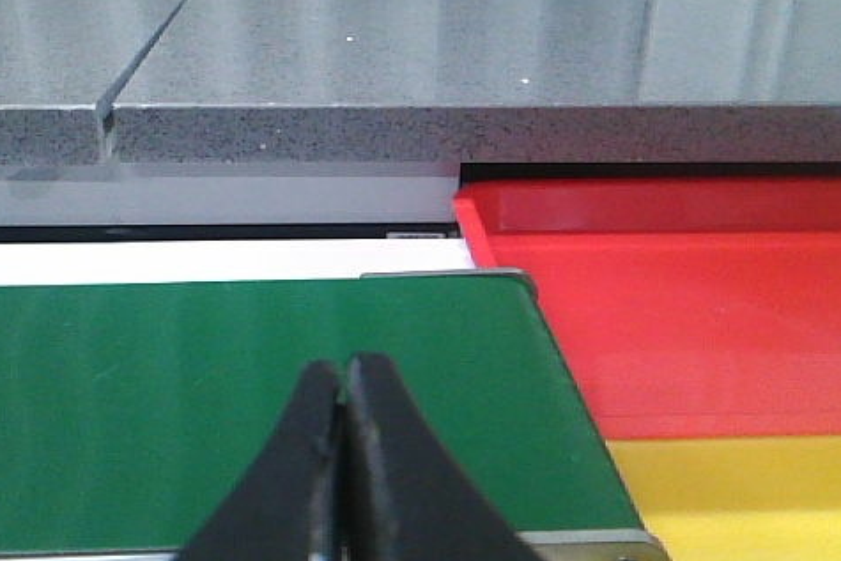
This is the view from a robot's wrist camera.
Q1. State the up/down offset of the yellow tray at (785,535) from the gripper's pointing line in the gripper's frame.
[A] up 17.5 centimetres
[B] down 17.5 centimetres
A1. [B]

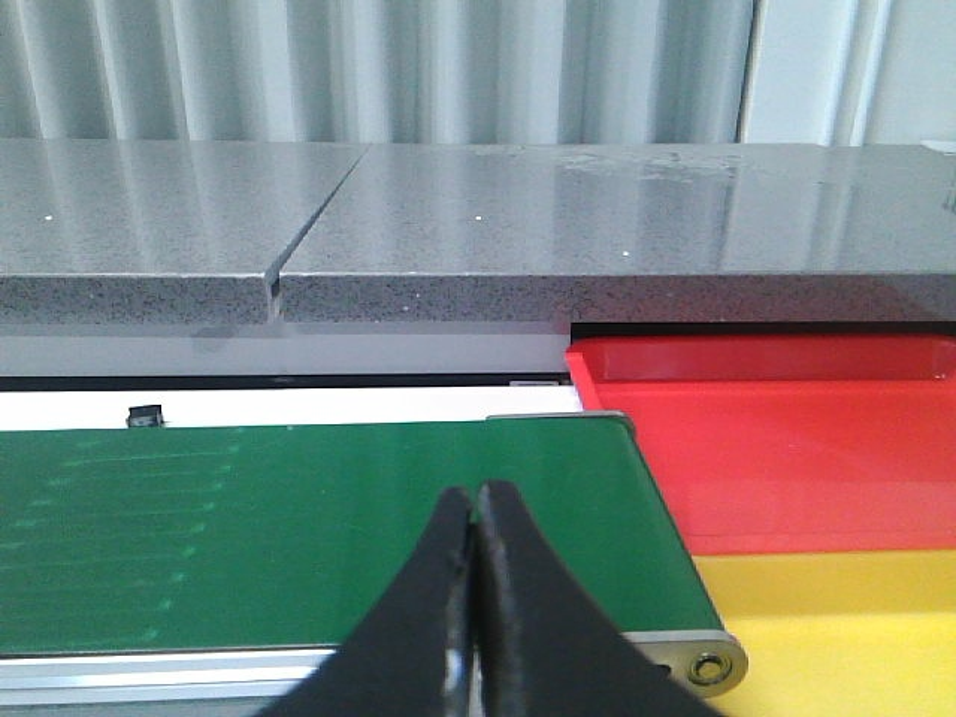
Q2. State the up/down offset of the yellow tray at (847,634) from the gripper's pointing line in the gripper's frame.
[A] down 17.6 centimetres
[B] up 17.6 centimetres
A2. [A]

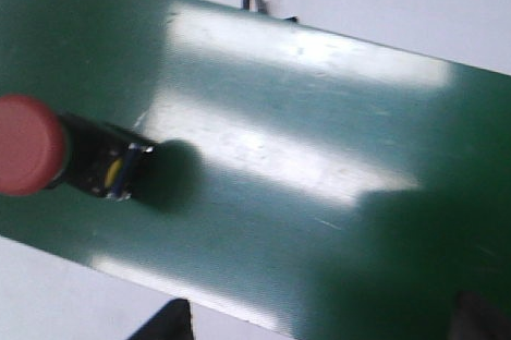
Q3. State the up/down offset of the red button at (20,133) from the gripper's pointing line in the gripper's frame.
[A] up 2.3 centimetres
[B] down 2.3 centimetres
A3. [A]

